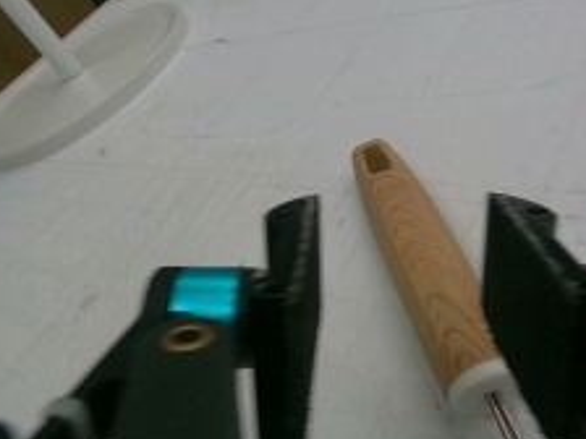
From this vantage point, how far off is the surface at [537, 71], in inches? 8.9 inches
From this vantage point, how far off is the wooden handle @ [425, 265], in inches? 6.4 inches
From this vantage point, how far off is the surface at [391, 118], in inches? 10.0 inches
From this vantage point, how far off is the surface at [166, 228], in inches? 11.0 inches
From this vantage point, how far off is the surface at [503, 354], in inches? 3.6 inches
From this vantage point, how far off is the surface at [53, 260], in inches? 12.3 inches
